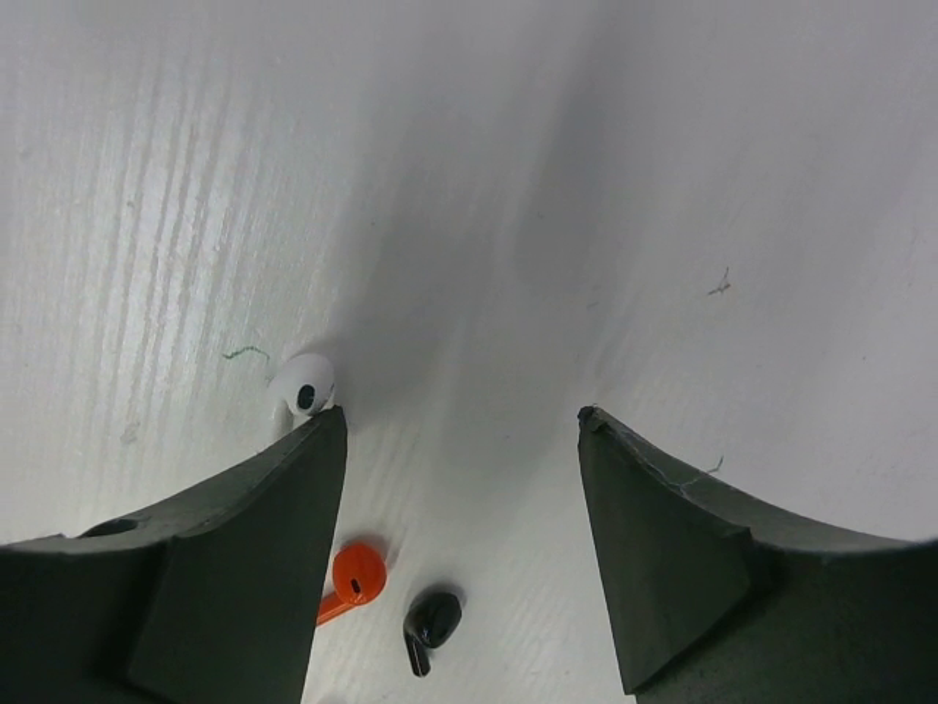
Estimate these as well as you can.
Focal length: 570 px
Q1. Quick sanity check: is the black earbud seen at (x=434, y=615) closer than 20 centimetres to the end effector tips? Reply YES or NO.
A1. YES

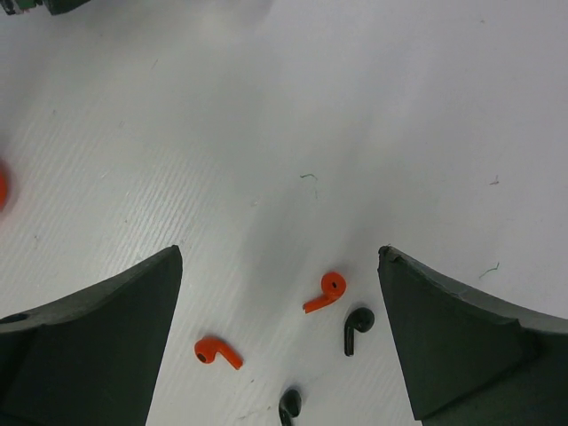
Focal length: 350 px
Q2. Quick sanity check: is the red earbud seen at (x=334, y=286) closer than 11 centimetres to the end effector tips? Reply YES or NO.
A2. YES

